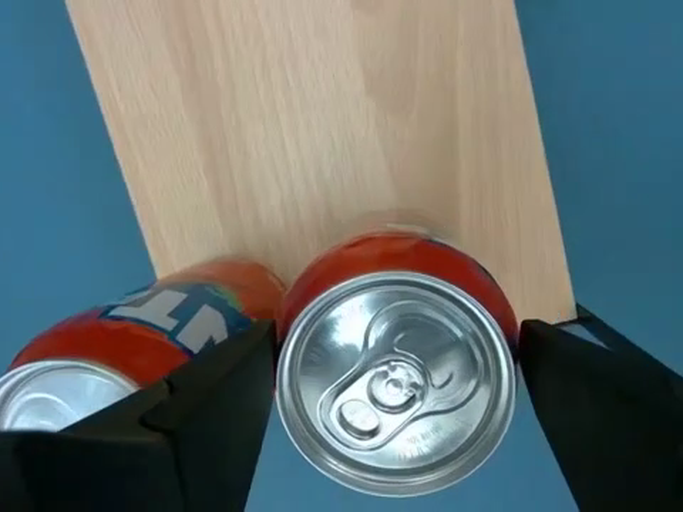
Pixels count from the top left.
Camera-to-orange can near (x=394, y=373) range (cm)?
The depth is 10.7 cm.
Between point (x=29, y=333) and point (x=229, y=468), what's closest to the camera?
The closer one is point (x=229, y=468).
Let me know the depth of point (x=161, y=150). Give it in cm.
It's about 21.6 cm away.
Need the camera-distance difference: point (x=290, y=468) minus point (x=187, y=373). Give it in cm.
My estimate is 20.8 cm.
